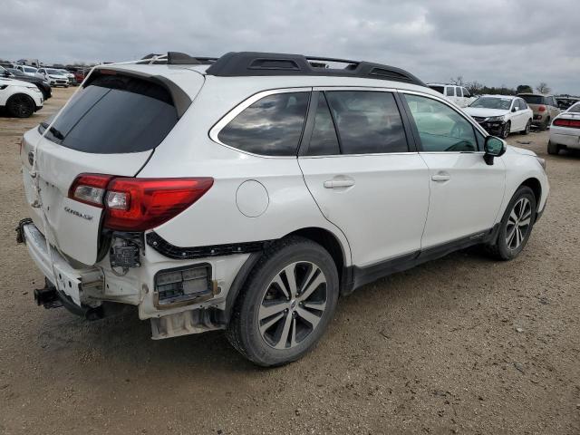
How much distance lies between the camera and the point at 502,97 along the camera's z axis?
17516 millimetres

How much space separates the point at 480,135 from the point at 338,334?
7.29 feet

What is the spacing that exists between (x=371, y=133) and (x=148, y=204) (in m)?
1.69

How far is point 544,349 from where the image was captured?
330 cm

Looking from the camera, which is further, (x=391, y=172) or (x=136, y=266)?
(x=391, y=172)

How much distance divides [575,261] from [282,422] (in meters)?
3.93

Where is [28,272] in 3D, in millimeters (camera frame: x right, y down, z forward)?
(-2318, 486, 4195)

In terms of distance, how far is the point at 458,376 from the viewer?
2.96m

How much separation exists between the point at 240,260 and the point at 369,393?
112 centimetres

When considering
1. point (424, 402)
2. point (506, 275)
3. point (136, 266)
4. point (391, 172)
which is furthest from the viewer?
point (506, 275)

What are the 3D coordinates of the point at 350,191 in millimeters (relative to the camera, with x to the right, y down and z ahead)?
(377, -162, 2959)

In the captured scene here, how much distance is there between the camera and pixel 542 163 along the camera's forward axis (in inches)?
197

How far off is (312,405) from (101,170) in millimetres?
1697

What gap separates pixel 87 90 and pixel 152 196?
1280mm

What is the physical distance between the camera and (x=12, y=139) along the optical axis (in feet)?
38.4

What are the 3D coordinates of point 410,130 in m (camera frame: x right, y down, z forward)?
(0.89, -0.65, 3.52)

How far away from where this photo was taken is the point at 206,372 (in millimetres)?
2939

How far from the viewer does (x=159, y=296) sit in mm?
2328

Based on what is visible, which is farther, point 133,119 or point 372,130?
point 372,130

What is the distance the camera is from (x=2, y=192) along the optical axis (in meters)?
6.79

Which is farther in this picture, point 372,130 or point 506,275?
point 506,275

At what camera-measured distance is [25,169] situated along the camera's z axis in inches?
121

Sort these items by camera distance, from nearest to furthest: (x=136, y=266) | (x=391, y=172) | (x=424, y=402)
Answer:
(x=136, y=266) < (x=424, y=402) < (x=391, y=172)
